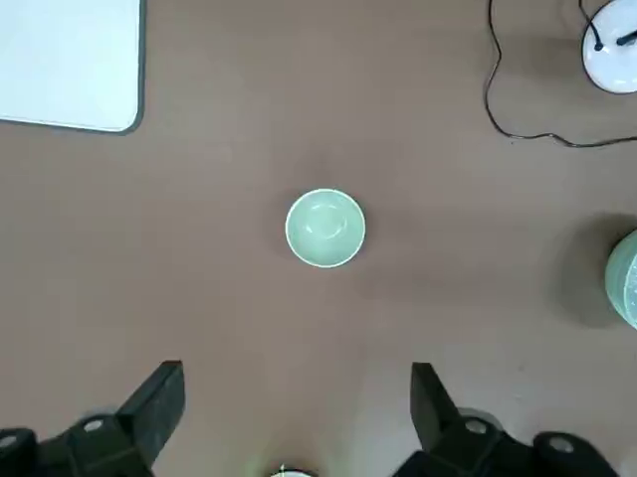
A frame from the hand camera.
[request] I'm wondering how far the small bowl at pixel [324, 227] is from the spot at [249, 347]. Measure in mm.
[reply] 253mm
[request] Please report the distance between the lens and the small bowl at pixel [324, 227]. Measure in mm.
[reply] 621mm
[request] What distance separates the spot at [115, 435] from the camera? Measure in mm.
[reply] 92mm
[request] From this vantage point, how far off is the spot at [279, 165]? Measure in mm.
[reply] 617mm
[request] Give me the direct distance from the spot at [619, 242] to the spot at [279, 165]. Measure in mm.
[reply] 562mm
